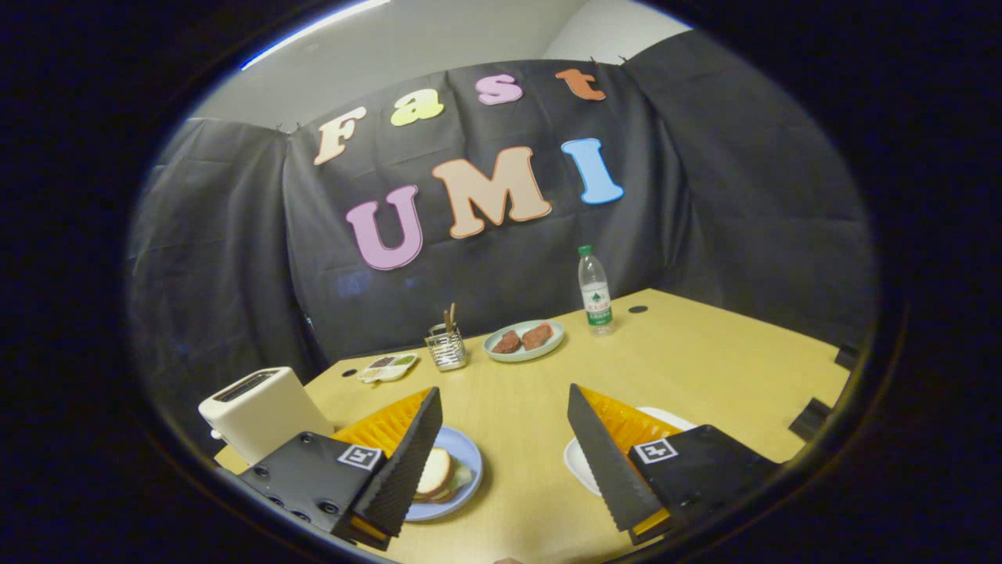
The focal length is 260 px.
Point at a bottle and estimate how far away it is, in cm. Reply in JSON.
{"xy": [592, 283], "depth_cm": 55.5}
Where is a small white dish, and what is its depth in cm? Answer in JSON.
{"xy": [523, 355], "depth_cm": 53.8}
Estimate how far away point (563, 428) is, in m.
0.297
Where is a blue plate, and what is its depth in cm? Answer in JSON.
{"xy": [454, 441], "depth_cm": 28.6}
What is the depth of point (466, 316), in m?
0.930
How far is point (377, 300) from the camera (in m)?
0.906
